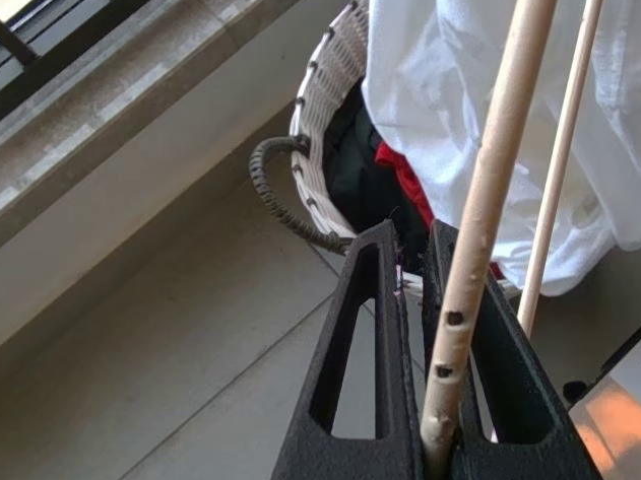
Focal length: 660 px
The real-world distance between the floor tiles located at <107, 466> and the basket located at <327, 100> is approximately 63.0 cm.
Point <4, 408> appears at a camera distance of 103.4 cm.
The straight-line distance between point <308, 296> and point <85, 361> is 36.2 cm.
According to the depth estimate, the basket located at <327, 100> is 71.9 cm from the camera.
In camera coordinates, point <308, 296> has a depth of 98.7 cm.
